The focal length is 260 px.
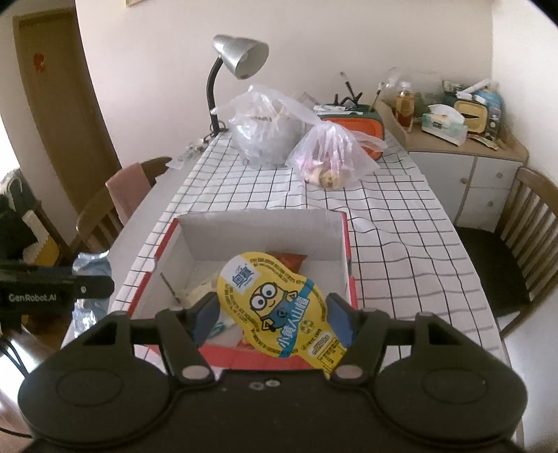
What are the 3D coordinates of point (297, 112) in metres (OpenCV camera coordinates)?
(0.051, -0.276, 0.525)

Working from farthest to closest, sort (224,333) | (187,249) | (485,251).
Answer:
(485,251)
(187,249)
(224,333)

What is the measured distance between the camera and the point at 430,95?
2.567 feet

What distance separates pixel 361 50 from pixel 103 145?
250.7 centimetres

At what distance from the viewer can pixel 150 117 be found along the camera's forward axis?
992 mm

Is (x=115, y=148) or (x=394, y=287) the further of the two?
(x=115, y=148)

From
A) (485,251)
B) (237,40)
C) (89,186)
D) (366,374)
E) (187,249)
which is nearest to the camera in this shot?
(366,374)

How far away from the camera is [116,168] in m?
2.376

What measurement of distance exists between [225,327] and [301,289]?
10.44 inches

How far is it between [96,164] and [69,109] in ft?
2.144

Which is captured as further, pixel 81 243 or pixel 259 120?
pixel 81 243

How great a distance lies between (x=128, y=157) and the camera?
44.77 inches

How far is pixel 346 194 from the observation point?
0.584 metres

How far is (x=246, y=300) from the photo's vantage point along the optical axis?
0.139 m

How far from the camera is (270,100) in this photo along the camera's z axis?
0.638m

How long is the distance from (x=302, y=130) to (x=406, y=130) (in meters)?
0.390

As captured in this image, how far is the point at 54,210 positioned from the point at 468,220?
266.7 centimetres

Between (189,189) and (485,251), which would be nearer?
(189,189)

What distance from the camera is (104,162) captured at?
2.168 metres

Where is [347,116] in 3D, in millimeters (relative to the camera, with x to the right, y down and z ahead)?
(182, -304, 583)

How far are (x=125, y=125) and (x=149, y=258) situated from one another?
89.9 cm

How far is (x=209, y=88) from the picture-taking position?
776 mm

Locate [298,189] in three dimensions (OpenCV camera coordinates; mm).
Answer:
(56, -113, 604)
